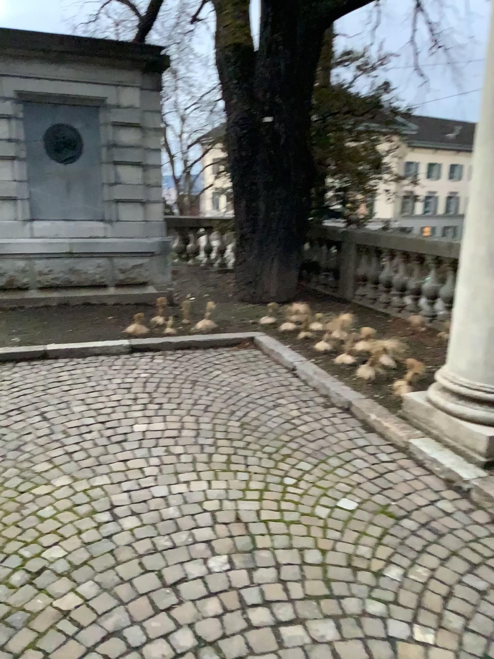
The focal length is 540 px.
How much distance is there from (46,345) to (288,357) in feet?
7.15

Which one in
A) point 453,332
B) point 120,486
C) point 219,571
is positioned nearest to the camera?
point 219,571

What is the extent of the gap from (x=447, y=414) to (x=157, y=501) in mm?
1774

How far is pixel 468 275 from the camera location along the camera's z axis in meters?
3.16

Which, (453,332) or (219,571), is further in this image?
(453,332)

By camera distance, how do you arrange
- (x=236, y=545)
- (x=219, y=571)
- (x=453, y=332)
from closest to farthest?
1. (x=219, y=571)
2. (x=236, y=545)
3. (x=453, y=332)

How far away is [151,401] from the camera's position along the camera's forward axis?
12.6 feet

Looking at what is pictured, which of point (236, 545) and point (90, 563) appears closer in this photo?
point (90, 563)

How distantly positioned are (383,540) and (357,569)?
0.25 metres

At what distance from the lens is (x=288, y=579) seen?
214cm

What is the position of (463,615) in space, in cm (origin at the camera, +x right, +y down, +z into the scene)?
(81, 109, 203)

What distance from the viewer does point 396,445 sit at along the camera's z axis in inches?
130

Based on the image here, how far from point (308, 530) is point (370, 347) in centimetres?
225

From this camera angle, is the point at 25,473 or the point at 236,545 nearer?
the point at 236,545

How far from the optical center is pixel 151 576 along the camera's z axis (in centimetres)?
212

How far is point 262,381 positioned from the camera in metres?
4.34

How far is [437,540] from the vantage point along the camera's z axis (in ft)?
8.04

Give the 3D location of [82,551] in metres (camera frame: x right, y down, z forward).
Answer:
(-0.68, 0.94, 2.25)

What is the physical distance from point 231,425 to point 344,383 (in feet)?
3.56

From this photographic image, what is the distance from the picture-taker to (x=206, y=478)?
2859 mm

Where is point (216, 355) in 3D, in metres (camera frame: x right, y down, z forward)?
(-0.27, 0.30, 4.94)

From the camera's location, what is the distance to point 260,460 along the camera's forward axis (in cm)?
309

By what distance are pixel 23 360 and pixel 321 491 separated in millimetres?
2956
